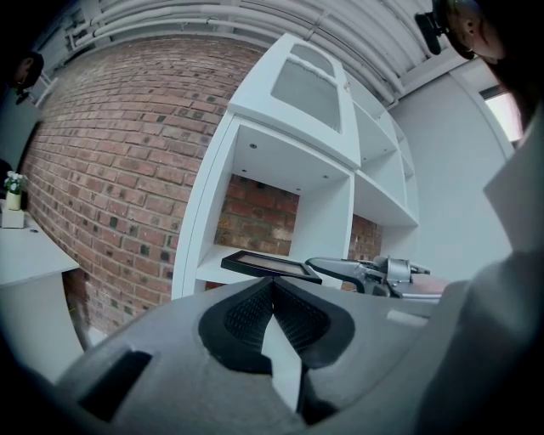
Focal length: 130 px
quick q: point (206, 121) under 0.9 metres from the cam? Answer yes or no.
Yes.
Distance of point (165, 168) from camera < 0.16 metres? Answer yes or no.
No.
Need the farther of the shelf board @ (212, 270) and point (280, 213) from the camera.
Point (280, 213).
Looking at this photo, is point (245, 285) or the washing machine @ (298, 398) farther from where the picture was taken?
I don't see any washing machine in this image.
